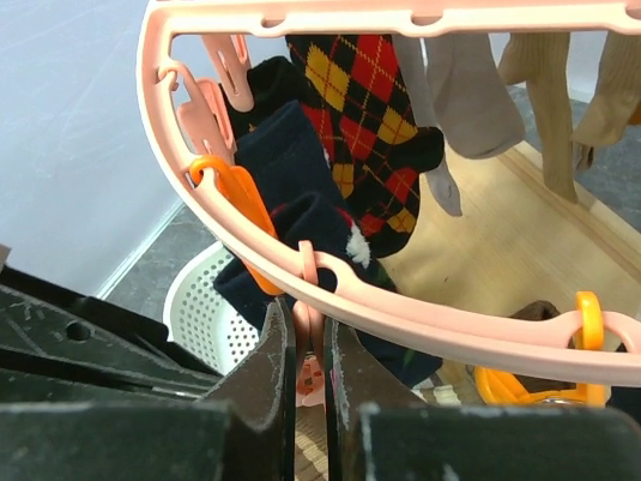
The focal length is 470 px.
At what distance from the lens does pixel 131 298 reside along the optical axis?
718mm

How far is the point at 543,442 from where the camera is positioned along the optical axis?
0.033 metres

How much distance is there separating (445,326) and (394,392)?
0.027 metres

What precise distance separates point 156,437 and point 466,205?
1.932ft

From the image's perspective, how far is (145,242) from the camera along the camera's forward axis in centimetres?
77.1

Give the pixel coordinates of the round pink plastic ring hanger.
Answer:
(443, 312)

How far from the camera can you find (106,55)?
26.48 inches

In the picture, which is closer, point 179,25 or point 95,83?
point 179,25

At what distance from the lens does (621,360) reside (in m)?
0.092

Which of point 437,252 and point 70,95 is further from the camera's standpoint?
point 70,95

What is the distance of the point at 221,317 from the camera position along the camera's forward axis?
62.8cm

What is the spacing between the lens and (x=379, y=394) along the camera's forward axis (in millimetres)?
80

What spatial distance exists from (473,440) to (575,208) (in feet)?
1.785

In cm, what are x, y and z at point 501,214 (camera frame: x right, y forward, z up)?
(21.8, 56.2, 3.2)

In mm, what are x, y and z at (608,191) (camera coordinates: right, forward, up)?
(332, 537, 57)

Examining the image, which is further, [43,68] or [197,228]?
[197,228]

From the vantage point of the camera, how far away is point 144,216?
82.2 cm

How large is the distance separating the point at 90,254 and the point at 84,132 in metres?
0.206
